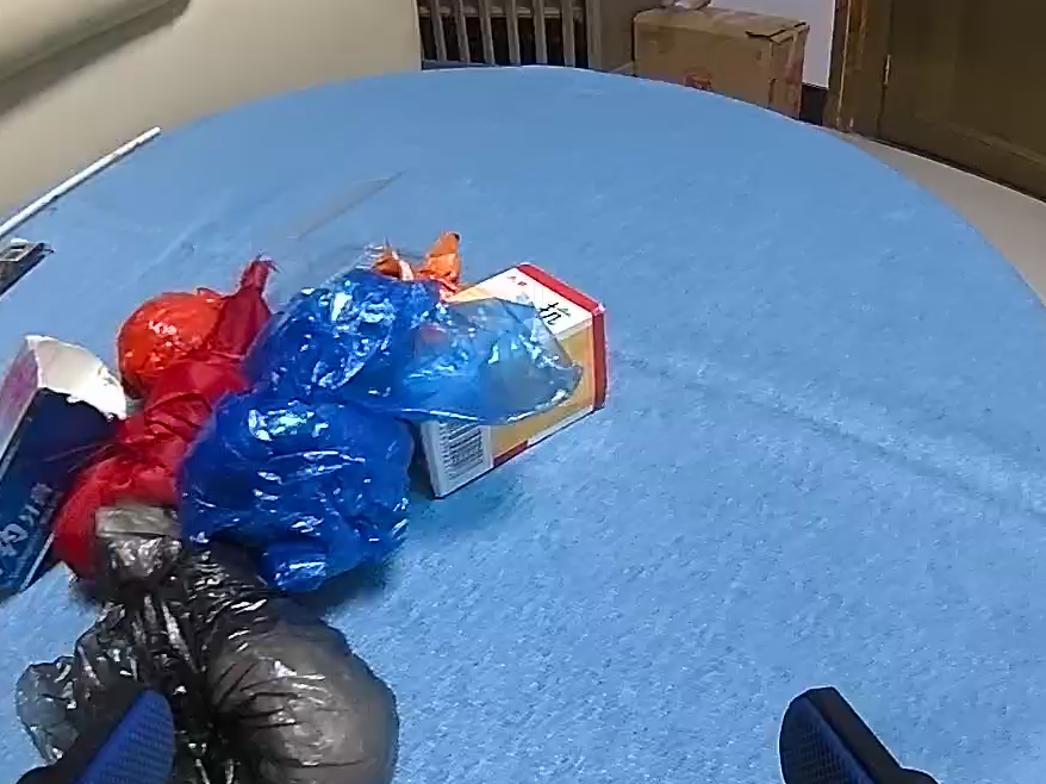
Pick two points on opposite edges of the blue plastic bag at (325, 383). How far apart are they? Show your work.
True size ≈ 6.6 cm
Endpoints: (271, 321), (408, 478)
Size in pixels = √((408 − 271)² + (478 − 321)²) = 208 px
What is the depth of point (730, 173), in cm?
44.5
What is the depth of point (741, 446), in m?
0.266
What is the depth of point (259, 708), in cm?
16.7
